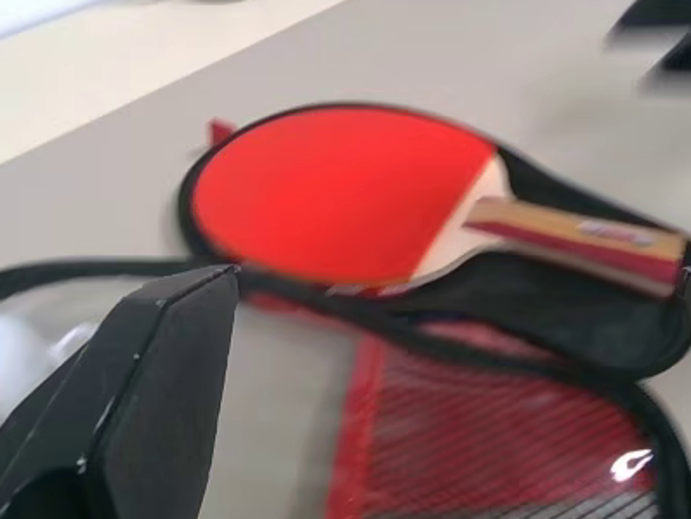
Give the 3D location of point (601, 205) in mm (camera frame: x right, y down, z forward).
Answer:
(130, -27, 336)

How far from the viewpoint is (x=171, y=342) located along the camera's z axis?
7.8 centimetres

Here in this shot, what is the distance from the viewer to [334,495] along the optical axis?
0.231 meters

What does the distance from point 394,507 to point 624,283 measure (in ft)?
0.470

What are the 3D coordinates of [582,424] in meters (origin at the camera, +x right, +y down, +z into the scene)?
(0.087, 0.061, 0.246)

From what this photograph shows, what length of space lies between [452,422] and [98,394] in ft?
0.651

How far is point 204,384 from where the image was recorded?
0.089 meters

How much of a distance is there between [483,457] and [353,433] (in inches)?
1.83

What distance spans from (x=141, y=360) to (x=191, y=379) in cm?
1.3

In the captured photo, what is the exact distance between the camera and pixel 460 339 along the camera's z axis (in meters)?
0.272

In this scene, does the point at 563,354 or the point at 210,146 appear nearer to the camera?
the point at 563,354

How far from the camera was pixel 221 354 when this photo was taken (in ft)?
0.320

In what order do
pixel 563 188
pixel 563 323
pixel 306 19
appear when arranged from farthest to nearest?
pixel 306 19 → pixel 563 188 → pixel 563 323

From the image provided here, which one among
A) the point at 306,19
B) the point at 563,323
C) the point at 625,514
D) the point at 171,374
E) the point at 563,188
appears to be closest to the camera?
the point at 171,374

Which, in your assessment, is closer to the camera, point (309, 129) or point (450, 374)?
point (450, 374)

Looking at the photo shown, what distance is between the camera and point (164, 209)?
377 mm

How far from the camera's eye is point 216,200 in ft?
1.189

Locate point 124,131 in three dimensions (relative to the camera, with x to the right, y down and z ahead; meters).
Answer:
(-0.142, -0.083, 0.451)

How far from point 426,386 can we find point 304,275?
0.269ft

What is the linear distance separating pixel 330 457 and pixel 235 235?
0.130 metres

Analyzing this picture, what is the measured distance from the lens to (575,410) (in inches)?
9.83

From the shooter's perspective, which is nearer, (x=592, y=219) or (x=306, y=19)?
(x=592, y=219)

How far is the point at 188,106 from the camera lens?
46.8 cm
